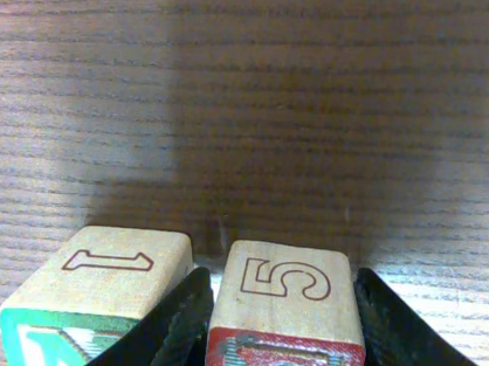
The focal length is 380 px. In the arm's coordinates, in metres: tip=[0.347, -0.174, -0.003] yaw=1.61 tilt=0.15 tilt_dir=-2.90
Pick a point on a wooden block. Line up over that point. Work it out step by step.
Wooden block: pixel (284, 284)
Where the gripper would land: (274, 275)
Gap right in the image ≈ 0.003 m
Gap up in the image ≈ 0.010 m, ignoring height (the point only appears below the landing spot because of the viewpoint)
Image right, in the arm's axes = (cos(yaw), sin(yaw)) = (cos(1.61), sin(1.61)) = (-0.039, 0.999)
Image up, in the arm's axes = (-sin(yaw), cos(yaw)) = (-0.999, -0.039)
Move = gap right × image right + gap up × image up = 0.003 × (-0.039, 0.999) + 0.010 × (-0.999, -0.039) = (-0.010, 0.003) m
Goal = tip + move = (0.347, -0.174) + (-0.010, 0.003) = (0.337, -0.171) m
Distance to move = √((-0.010)² + 0.003²) = 0.010 m
Lined up already (within 0.02 m)? 0.010 < 0.02, so yes
